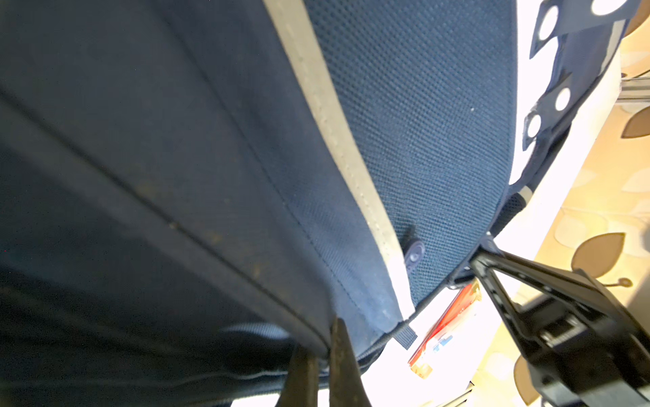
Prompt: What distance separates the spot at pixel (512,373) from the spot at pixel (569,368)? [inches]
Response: 20.0 in.

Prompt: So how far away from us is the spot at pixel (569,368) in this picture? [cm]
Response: 17.8 cm.

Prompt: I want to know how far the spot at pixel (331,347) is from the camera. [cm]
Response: 7.7 cm.

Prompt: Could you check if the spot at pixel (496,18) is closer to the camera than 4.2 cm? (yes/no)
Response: No.

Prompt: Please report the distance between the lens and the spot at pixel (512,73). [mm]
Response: 92 mm.

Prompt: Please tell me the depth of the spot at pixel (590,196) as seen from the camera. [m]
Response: 0.506 m.

